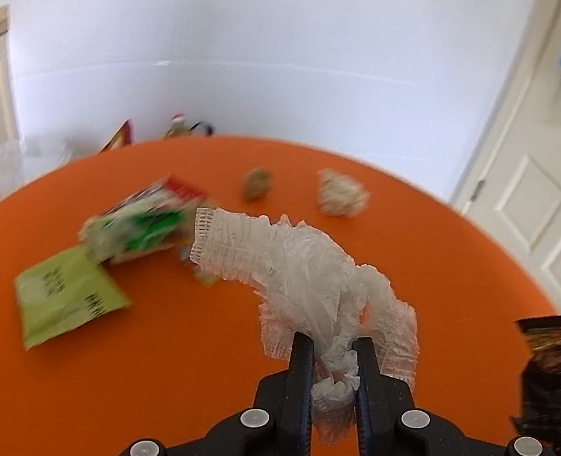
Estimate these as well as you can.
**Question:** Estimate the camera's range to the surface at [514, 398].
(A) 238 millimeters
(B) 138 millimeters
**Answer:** (A) 238 millimeters

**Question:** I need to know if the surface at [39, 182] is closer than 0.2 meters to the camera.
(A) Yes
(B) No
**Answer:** (B) No

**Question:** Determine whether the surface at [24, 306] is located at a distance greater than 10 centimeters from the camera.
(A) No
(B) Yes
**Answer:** (B) Yes

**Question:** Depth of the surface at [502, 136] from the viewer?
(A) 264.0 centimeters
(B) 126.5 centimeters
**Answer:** (B) 126.5 centimeters

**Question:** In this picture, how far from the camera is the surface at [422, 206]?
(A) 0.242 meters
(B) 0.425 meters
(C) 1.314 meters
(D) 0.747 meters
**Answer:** (B) 0.425 meters

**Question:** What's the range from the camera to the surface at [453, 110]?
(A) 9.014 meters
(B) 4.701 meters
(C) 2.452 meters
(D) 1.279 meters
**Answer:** (D) 1.279 meters

